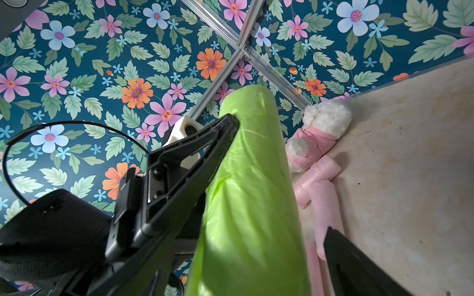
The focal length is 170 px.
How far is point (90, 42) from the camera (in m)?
0.558
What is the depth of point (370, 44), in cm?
41.2
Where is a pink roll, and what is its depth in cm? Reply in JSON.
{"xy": [325, 202], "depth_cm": 32.5}
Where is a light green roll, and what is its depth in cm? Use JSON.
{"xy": [249, 210], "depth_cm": 7.9}
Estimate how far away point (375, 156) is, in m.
0.341
